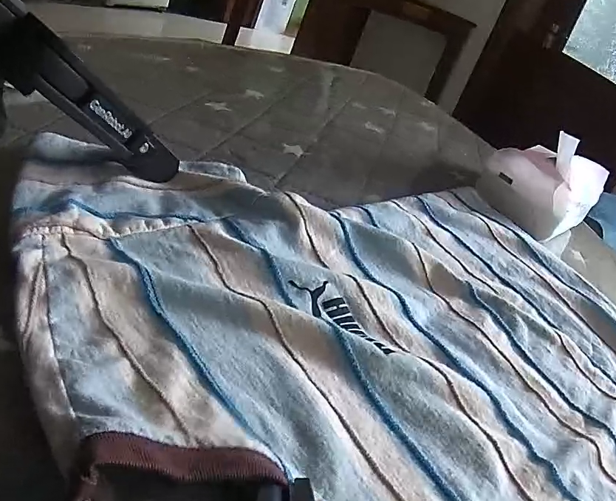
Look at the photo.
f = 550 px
> the depth at the spot at (560, 486)?
21.6 centimetres
> From the camera's viewpoint, is the spot at (94, 3) closer in than the striped shirt at (356, 351)? Return a boolean.
false
> What's the length of the vector from the striped shirt at (356, 351) to the spot at (94, 3)?
446.4 centimetres
> I want the one farther from the camera, the spot at (406, 209) or the spot at (412, 144).
the spot at (412, 144)
> I'd like to know which is nearer the camera: the spot at (574, 191) or the spot at (445, 48).
the spot at (574, 191)
> What's the depth to the spot at (559, 231)?
46.5 centimetres
